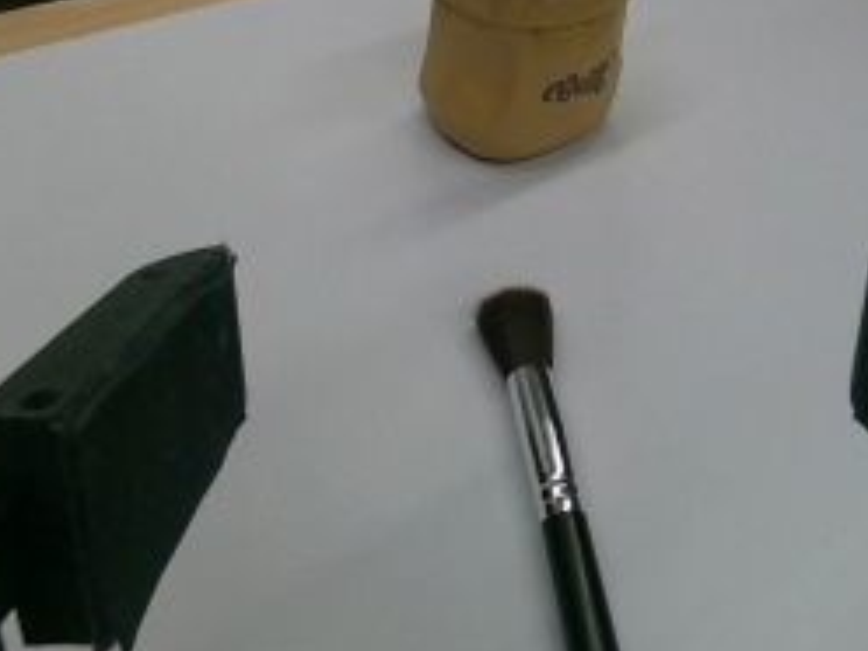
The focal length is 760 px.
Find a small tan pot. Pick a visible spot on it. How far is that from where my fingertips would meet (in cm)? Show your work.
Where the fingertips would meet: at (535, 291), depth ≈ 11.4 cm
Small tan pot: at (523, 57), depth ≈ 28.1 cm
Forward = object depth − fingertip depth = 28.1 − 11.4 = 16.7 cm
Right of the fingertips ≈ 1.0 cm
Down from the fingertips ≈ -7.5 cm
Distance = √(forward² + right² + down²) = √(16.7² + 1.0² + (-7.5)²) = 18.3 cm
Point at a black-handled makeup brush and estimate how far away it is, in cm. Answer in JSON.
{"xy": [512, 320], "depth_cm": 23.3}
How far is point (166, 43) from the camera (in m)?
0.378
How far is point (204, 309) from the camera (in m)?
0.086
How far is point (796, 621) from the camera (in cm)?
18.2
